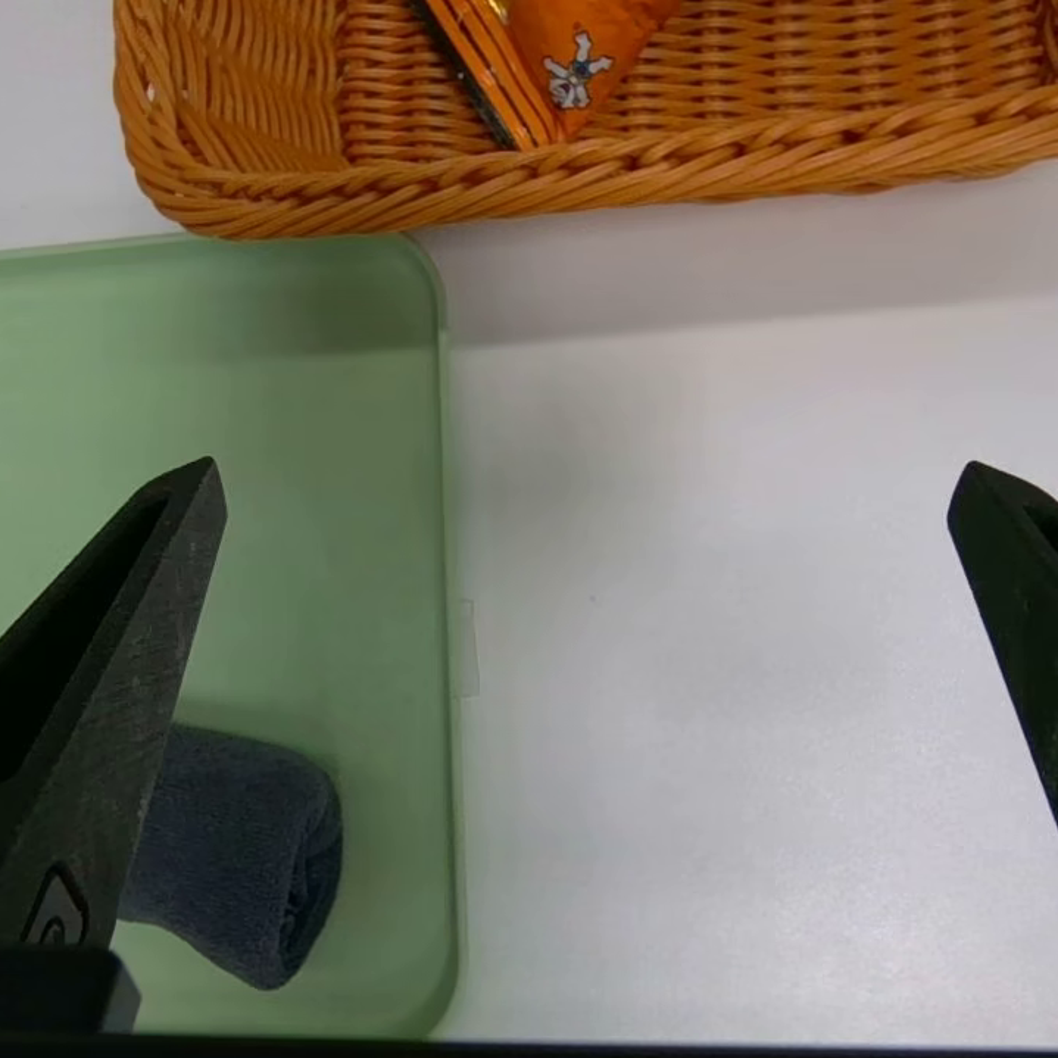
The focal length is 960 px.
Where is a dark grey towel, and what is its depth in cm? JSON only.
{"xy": [234, 873], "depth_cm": 25.9}
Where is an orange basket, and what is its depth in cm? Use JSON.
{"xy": [299, 122], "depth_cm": 30.3}
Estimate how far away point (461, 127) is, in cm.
31.5
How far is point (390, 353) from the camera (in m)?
0.322
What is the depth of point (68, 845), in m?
0.074
